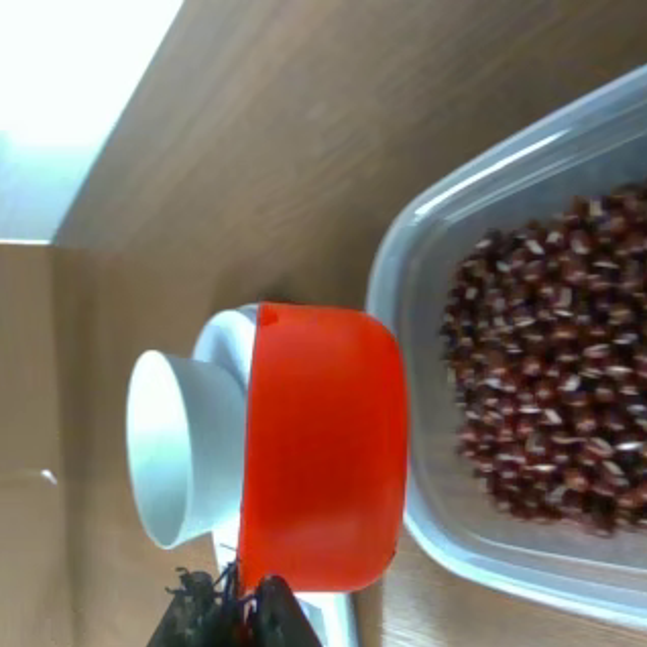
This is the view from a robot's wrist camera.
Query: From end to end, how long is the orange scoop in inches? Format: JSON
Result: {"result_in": 1.9}
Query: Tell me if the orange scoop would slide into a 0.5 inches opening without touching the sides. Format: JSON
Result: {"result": false}
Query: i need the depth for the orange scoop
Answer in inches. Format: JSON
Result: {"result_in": 4.3}
